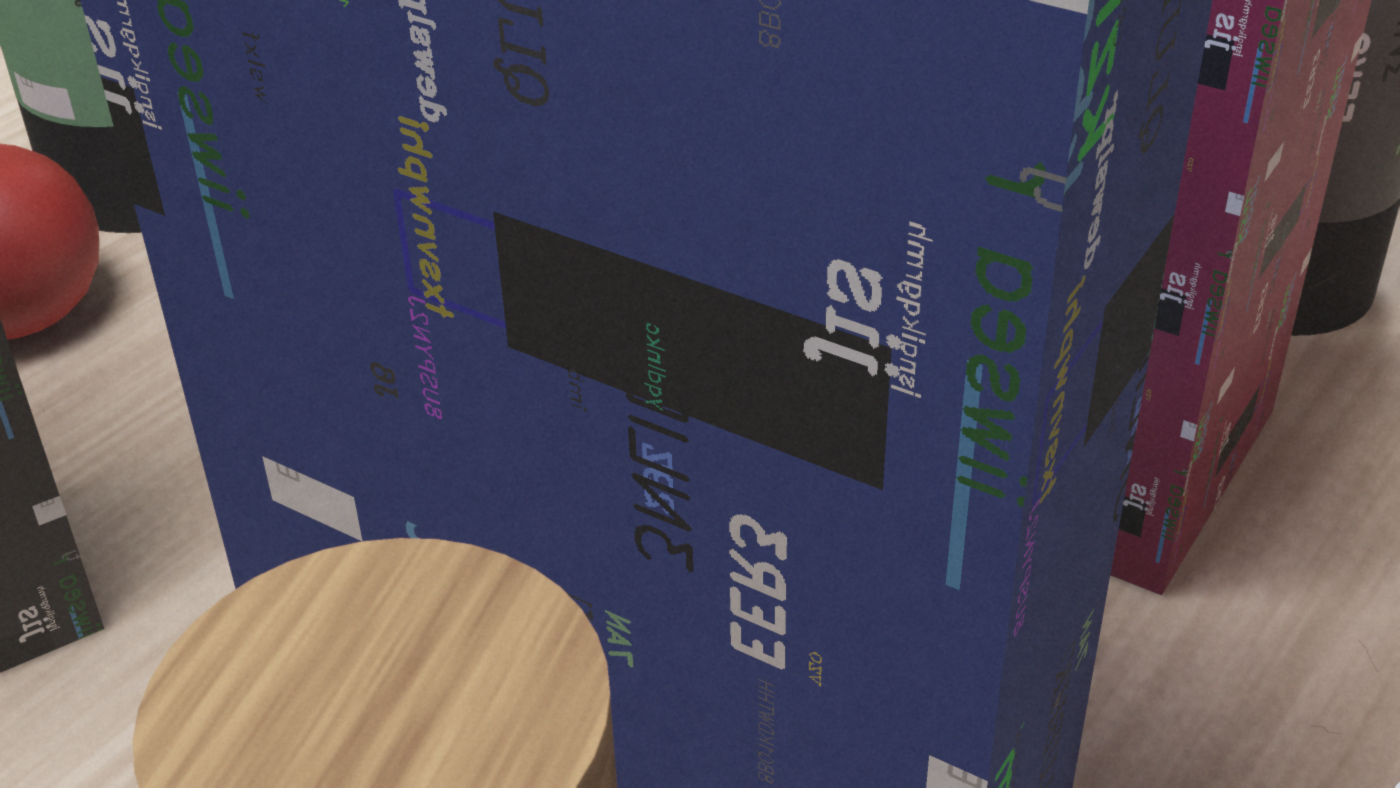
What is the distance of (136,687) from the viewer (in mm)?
420

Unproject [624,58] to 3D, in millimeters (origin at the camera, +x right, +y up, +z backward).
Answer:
(-11, 48, -252)

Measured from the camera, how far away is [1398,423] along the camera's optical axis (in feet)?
1.60

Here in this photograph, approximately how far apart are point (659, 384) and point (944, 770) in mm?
84

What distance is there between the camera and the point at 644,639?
33.0 cm

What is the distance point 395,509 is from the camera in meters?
0.35

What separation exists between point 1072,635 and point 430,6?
160 millimetres

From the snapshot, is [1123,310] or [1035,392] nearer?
[1035,392]

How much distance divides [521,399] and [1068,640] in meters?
0.11

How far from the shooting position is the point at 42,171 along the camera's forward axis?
511 mm

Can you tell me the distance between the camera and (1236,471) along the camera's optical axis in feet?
1.55

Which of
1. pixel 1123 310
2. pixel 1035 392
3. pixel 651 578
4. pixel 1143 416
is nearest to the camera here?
pixel 1035 392

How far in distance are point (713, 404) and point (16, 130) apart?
437mm

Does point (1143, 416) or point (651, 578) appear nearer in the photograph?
point (651, 578)

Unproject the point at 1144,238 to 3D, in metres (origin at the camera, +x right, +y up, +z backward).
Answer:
(0.068, 0.024, -0.270)

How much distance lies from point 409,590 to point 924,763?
0.20 meters

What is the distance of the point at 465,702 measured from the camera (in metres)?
0.11

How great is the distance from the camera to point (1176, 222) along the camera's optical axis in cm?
37.5

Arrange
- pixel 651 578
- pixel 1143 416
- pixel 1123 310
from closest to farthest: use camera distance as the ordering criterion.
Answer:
1. pixel 1123 310
2. pixel 651 578
3. pixel 1143 416

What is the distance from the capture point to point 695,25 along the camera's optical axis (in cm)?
24.2

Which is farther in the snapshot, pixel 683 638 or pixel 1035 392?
pixel 683 638

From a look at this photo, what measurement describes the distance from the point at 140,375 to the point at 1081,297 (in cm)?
34.5

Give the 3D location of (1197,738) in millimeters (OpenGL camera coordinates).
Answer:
(114, -79, -402)
